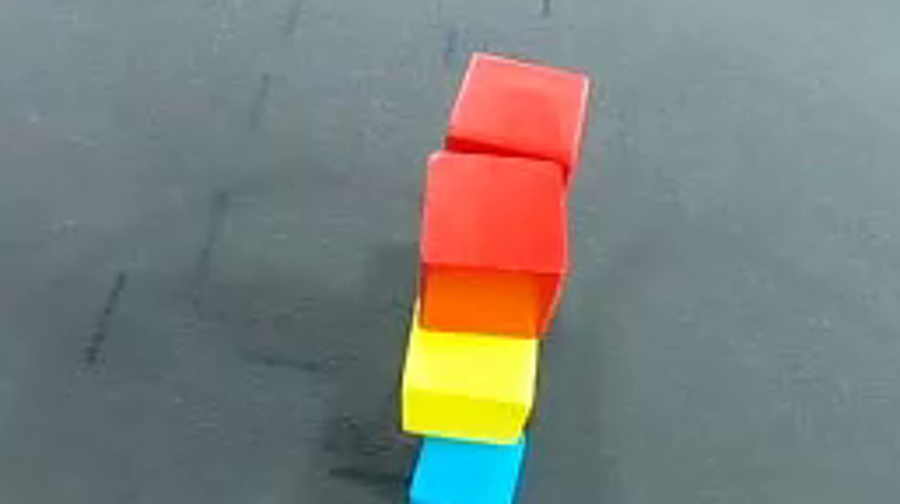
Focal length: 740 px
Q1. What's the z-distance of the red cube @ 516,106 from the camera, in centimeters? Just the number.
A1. 17.6

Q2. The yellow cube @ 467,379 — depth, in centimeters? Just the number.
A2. 17.1

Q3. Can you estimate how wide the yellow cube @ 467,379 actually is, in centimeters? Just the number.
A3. 3.1

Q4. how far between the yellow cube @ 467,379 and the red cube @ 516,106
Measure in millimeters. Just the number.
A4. 67

